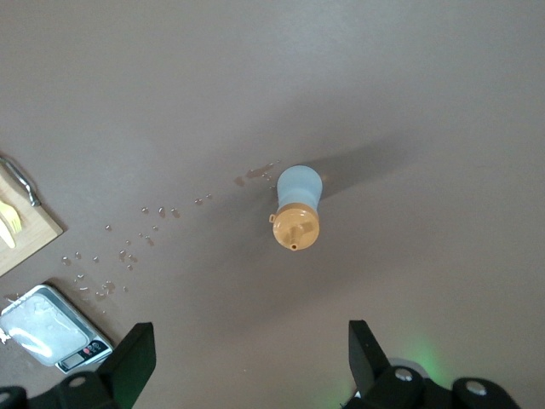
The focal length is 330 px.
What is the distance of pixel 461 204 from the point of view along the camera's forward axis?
513 millimetres

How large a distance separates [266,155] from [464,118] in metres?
0.292

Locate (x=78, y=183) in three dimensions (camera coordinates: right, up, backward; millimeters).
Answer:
(-337, 38, -563)

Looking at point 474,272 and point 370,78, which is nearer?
point 370,78

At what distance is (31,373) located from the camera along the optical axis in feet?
2.477

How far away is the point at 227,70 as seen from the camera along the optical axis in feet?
1.550

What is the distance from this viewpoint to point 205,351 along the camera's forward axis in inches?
26.68

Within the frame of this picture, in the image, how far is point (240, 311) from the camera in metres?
0.631

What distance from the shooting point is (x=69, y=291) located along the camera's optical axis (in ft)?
2.144

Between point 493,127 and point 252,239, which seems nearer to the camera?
point 493,127

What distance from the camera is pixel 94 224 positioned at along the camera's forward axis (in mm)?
591

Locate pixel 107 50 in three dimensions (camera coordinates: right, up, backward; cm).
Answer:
(-24.4, 22.7, -47.8)

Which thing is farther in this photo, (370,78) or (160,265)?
(160,265)

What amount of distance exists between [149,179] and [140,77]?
0.158 meters

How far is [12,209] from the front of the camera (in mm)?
571

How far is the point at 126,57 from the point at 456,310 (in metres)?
0.684

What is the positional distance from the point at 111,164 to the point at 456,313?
656 millimetres

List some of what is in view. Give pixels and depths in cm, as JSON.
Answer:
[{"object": "bottle", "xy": [297, 209], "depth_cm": 37.2}]
